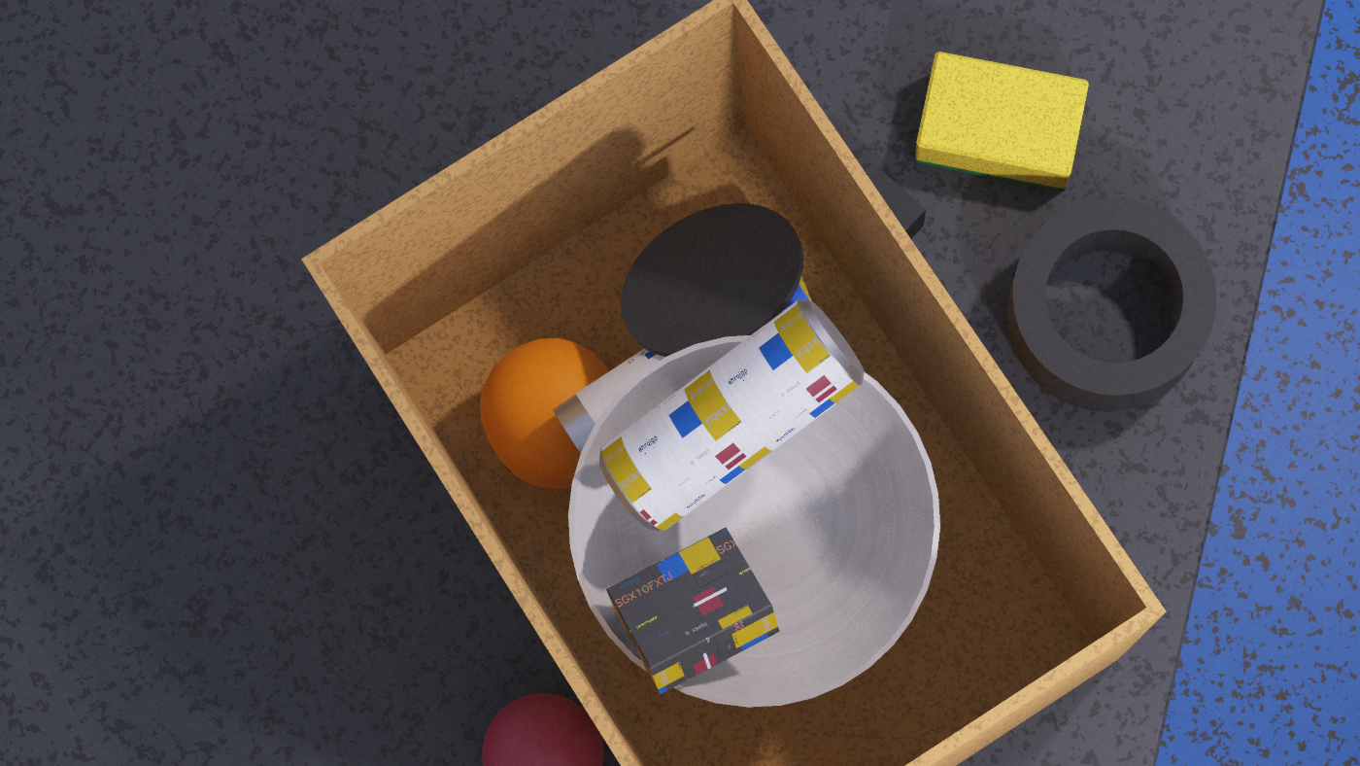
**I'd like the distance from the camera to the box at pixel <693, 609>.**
The camera is 1.39 metres from the box at pixel <693, 609>.

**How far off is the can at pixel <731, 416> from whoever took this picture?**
Looks like 1.37 metres.

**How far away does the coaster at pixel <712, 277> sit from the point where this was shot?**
Roughly 1.48 metres.

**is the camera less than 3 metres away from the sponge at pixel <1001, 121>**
yes

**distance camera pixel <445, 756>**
Approximately 1.55 metres.

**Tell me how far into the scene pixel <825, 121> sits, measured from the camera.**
About 1.39 metres.

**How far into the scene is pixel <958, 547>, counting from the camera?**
Roughly 1.56 metres.

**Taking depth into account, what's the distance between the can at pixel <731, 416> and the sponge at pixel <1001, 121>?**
They're about 0.31 metres apart.

